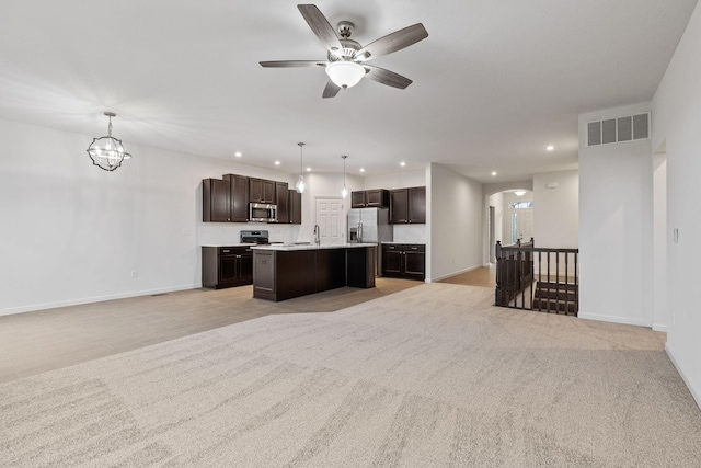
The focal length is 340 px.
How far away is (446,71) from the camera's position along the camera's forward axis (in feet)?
11.1

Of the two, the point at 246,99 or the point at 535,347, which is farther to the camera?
the point at 246,99

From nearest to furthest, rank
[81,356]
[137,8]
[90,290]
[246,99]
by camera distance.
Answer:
[137,8]
[81,356]
[246,99]
[90,290]

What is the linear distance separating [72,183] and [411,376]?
584cm

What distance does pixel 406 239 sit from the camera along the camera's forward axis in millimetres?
9047

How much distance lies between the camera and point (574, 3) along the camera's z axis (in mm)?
2367

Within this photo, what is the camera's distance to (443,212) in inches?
330

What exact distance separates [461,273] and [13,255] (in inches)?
359

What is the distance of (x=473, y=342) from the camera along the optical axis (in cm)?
352

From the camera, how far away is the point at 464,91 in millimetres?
3834

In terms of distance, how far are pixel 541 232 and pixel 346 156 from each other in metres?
5.29

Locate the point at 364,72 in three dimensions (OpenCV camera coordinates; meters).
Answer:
(0.11, -1.29, 2.73)

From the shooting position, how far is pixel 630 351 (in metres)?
3.26

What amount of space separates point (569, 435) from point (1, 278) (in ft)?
21.9

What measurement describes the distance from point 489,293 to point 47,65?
683 centimetres

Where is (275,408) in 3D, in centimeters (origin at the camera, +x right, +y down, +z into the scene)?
(-48, 112, 220)

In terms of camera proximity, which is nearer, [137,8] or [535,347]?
[137,8]

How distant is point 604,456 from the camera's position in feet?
5.65

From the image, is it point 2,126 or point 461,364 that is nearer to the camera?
point 461,364

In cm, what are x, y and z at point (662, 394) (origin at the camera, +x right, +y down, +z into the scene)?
(218, 112, 239)

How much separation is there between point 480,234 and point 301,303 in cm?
757

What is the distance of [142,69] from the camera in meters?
3.33

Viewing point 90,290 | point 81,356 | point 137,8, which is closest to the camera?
point 137,8
